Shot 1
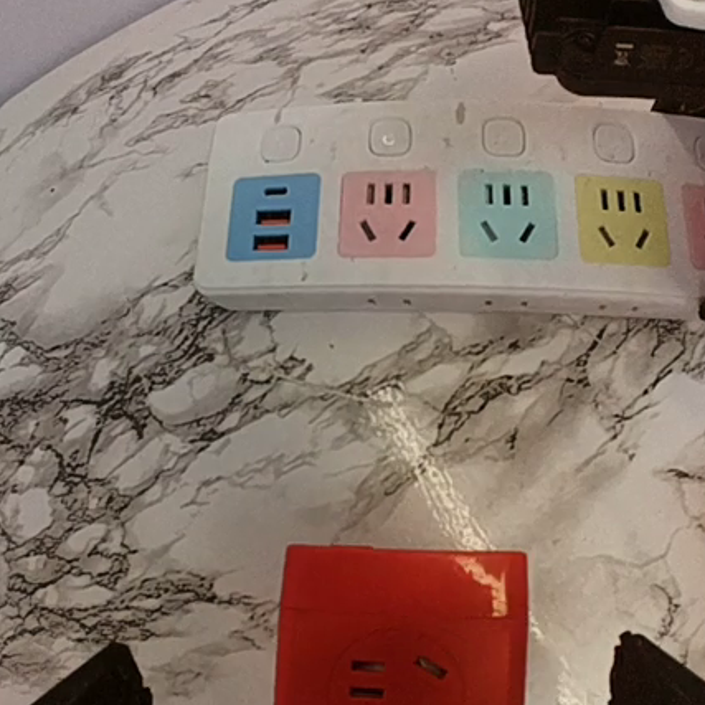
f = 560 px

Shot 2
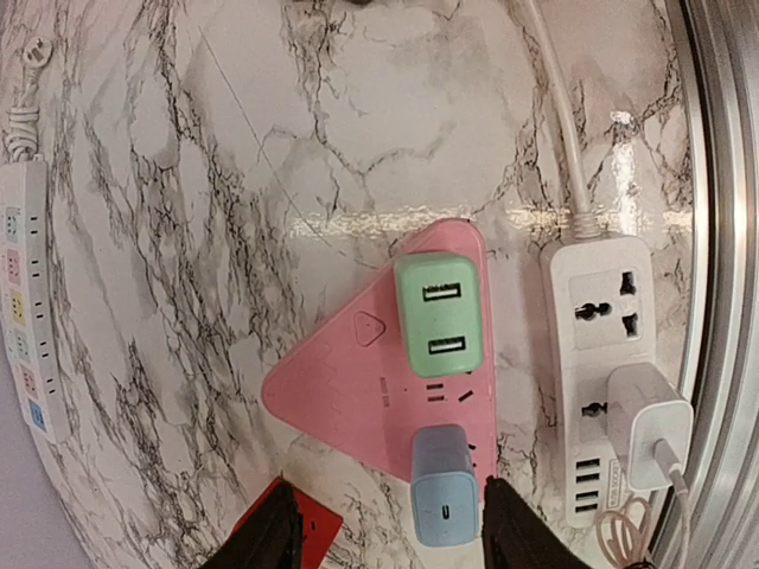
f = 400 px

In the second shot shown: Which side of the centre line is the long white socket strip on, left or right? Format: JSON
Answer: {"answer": "right"}
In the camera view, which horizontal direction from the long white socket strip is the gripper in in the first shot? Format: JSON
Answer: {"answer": "left"}
